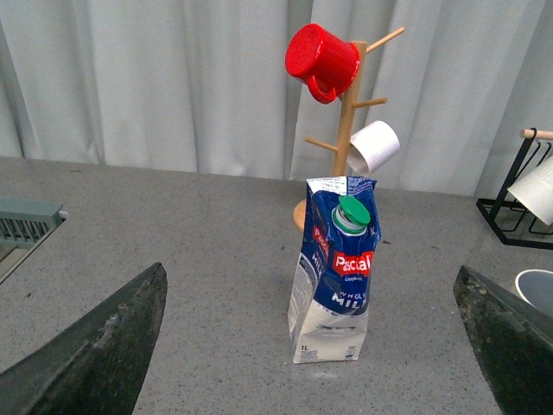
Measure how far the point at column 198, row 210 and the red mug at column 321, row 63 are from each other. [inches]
approximately 13.1 in
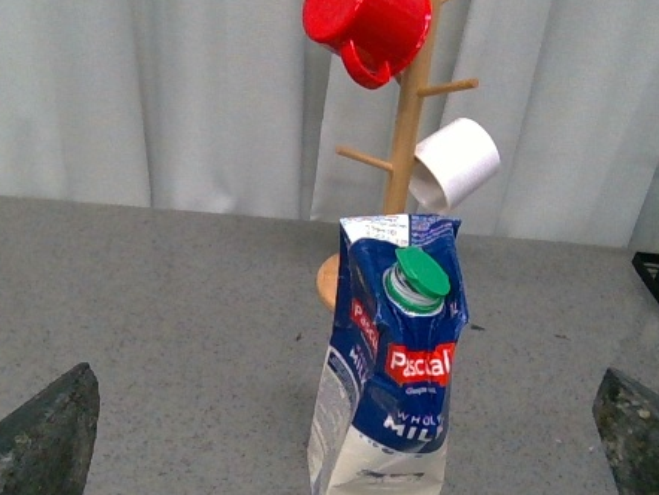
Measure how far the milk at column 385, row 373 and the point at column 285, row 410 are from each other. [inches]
approximately 7.6 in
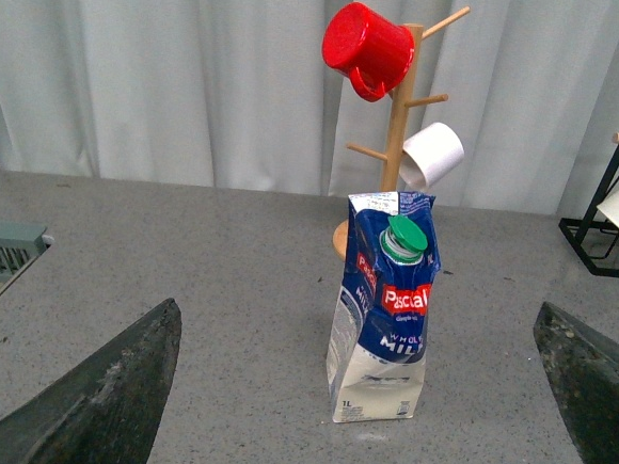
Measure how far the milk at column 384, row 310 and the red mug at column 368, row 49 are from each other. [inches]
approximately 10.2 in
